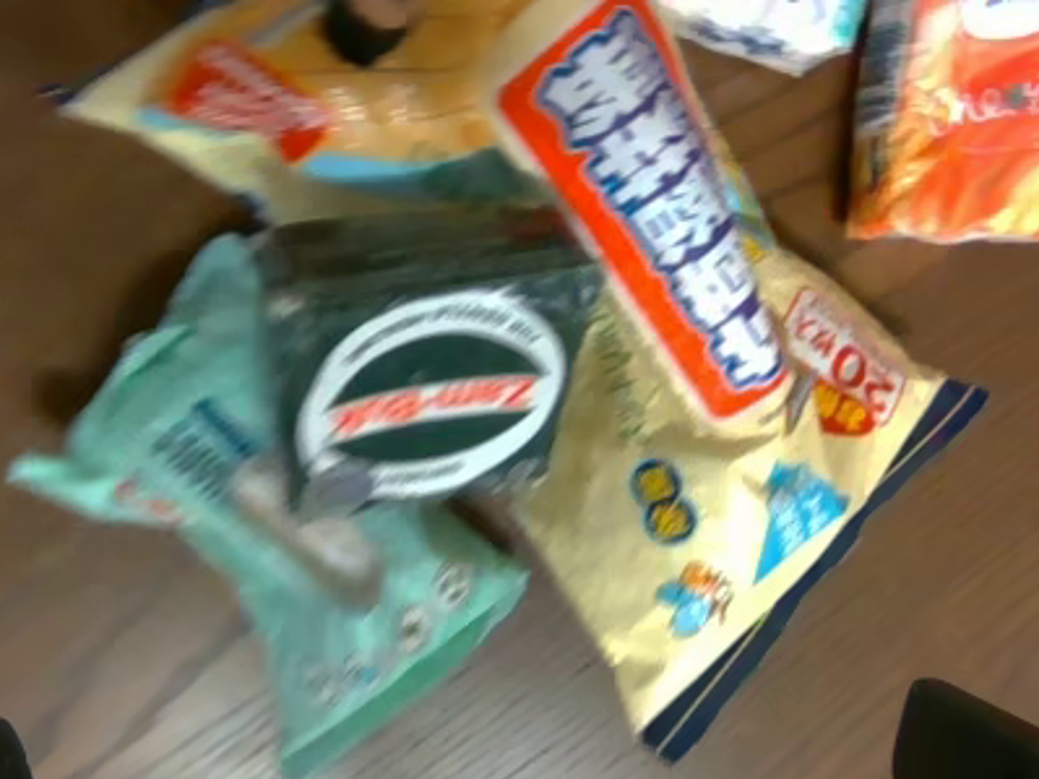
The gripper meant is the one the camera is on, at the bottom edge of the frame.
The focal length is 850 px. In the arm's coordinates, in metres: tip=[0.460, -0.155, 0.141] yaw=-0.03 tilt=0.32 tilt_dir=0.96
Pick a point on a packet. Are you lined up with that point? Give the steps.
Packet: pixel (376, 590)
Going straight down, the gripper lands at: (358, 531)
Error right in the image ≈ 0.004 m
Error up in the image ≈ -0.016 m
Image right, in the arm's axes = (cos(yaw), sin(yaw)) = (cos(-0.03), sin(-0.03)) = (1.000, -0.030)
Image up, in the arm's axes = (-sin(yaw), cos(yaw)) = (0.030, 1.000)
Move = error right × image right + error up × image up = 0.004 × (1.000, -0.030) + (-0.016) × (0.030, 1.000) = (0.004, -0.016) m
Target = tip + move = (0.460, -0.155) + (0.004, -0.016) = (0.464, -0.171) m
Length of the move = √(0.004² + (-0.016)²) = 0.016 m
Lined up (within 0.02 m)? 0.016 < 0.02, so yes
